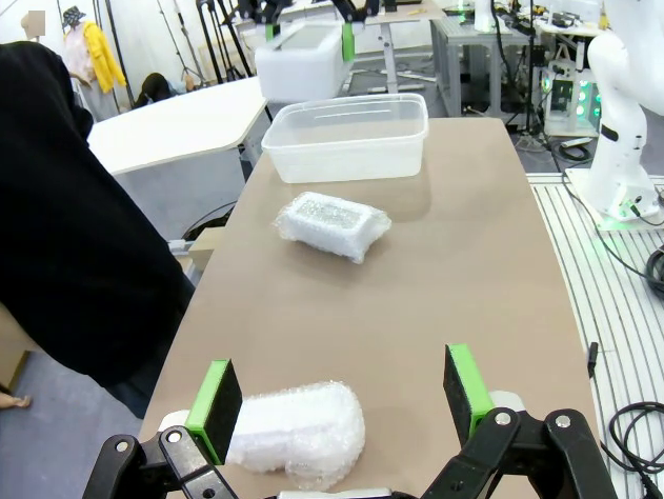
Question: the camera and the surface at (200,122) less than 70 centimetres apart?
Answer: No.

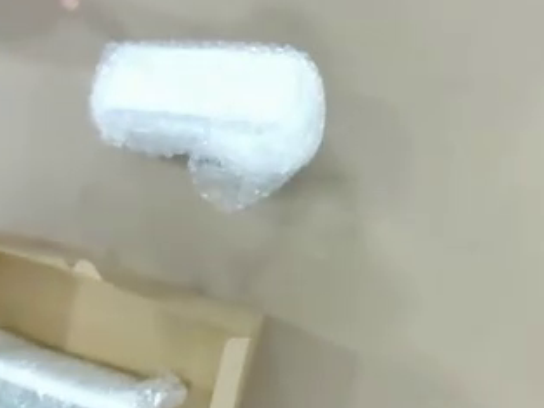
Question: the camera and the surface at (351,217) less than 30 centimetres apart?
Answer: No.

